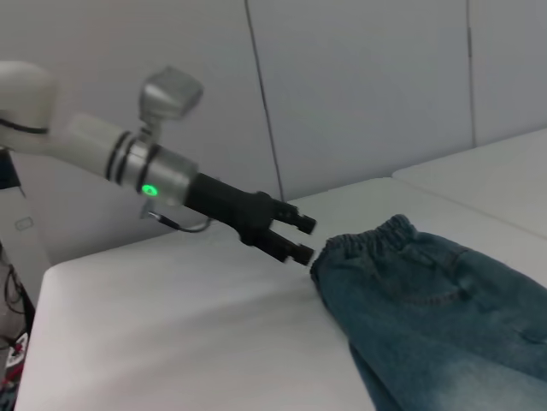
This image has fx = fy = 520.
- front-most of the spot at pixel <119, 271>, the spot at pixel <194, 306>: spot at pixel <194, 306>
- measured depth of the spot at pixel <473, 33> (cm): 90.6
- measured depth of the spot at pixel <181, 350> (cm): 51.4
